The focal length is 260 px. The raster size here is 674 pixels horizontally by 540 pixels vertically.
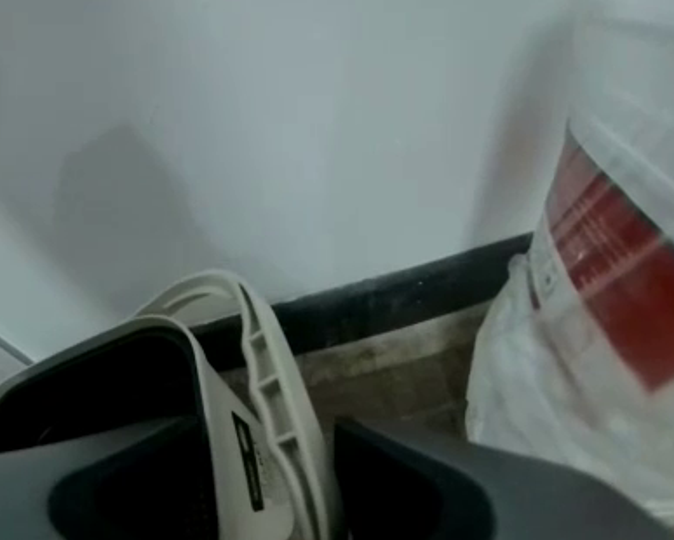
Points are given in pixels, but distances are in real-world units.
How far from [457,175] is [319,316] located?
0.188m

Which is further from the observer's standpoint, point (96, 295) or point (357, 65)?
point (96, 295)

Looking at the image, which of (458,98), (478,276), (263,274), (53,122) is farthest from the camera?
(478,276)

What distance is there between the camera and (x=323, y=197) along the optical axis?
203 mm

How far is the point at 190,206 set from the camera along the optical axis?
6.74 inches

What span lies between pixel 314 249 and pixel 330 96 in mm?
124

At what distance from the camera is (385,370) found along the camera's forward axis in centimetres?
31.8

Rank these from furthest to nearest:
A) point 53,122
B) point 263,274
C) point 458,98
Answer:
1. point 263,274
2. point 458,98
3. point 53,122

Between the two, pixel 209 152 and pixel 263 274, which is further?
pixel 263 274

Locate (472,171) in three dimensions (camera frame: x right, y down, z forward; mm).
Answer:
(122, -85, 227)

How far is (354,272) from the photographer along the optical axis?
268 millimetres

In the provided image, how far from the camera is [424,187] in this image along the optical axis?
0.225 metres

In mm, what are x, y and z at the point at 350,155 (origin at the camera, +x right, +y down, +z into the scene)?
(12, -82, 187)

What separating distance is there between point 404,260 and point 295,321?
0.131 metres

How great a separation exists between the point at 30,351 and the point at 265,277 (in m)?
0.365

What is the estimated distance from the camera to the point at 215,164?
15.9cm

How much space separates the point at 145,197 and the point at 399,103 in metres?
0.192

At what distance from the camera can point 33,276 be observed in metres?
0.145

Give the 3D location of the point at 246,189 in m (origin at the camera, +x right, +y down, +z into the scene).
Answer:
(-0.063, -0.060, 0.178)

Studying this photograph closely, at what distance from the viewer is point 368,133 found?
0.590 ft

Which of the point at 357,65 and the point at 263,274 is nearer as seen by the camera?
the point at 357,65

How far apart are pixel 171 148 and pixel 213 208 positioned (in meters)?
0.053

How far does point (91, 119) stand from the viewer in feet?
0.347
